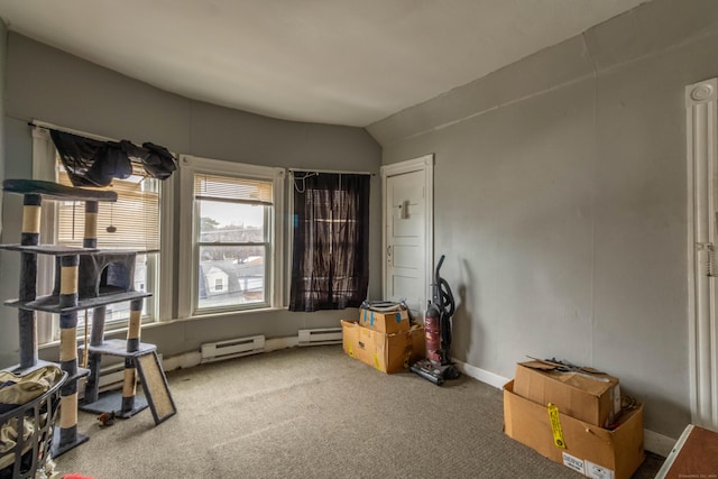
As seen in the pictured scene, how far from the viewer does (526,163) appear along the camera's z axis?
105 inches

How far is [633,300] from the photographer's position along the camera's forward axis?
2.10m

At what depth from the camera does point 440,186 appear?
11.1 ft

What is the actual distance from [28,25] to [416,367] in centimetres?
388

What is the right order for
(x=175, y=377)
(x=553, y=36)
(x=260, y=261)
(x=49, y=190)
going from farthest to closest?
1. (x=260, y=261)
2. (x=175, y=377)
3. (x=553, y=36)
4. (x=49, y=190)

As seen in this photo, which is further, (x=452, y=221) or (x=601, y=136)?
(x=452, y=221)

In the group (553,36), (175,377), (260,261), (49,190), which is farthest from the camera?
(260,261)

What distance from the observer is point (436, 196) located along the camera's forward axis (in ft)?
11.2

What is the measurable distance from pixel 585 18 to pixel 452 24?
79cm

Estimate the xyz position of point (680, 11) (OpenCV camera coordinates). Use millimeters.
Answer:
(1766, -1251, 1803)

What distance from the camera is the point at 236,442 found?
6.74ft

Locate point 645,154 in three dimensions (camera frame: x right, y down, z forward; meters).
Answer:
(1.79, -0.53, 2.05)

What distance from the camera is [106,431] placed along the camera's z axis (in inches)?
84.7

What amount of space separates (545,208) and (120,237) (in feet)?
11.4

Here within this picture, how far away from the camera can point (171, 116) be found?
3084 millimetres

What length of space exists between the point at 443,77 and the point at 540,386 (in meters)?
2.43

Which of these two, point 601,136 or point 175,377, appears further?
point 175,377

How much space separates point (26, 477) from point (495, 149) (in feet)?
11.3

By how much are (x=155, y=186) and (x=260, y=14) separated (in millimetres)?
1844

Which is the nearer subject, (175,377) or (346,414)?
(346,414)

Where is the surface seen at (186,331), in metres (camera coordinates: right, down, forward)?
(-1.70, 0.91, 3.25)

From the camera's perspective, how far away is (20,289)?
1894 millimetres

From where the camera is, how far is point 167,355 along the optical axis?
123 inches
